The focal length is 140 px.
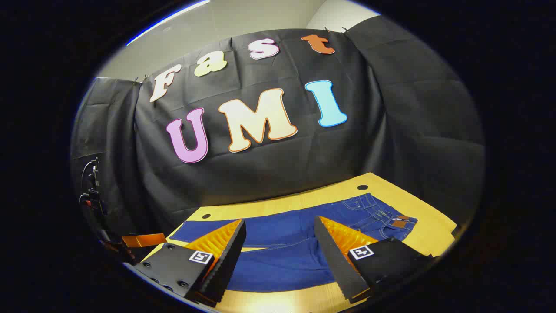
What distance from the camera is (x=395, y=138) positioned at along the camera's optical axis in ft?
2.074

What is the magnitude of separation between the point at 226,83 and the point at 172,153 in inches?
22.61

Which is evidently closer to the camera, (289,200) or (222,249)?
(222,249)

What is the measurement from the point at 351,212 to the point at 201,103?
0.930 m

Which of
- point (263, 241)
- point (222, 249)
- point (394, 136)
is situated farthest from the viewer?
point (394, 136)

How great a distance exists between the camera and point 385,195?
1.448 ft

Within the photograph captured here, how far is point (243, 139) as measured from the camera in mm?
702

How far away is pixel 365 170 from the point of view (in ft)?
2.409

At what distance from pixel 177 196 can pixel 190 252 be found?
0.923 metres

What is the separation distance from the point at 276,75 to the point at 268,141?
0.434 m

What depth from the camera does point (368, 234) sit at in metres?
0.284

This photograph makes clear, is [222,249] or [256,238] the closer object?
[222,249]

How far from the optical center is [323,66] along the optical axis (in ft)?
2.067

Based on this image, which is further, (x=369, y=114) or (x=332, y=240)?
(x=369, y=114)

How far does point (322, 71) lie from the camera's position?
638mm

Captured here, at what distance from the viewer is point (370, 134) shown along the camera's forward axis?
0.689 metres

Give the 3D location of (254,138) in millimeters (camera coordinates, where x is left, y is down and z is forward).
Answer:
(120, -125, 704)

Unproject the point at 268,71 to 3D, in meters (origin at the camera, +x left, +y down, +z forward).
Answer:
(0.056, -0.578, 0.643)

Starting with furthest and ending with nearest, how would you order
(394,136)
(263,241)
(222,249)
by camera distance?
(394,136)
(263,241)
(222,249)

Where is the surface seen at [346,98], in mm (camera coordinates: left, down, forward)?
(-394, -407, 660)

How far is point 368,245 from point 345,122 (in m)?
0.760

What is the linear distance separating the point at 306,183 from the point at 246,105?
57.3 cm

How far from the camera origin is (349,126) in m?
0.689
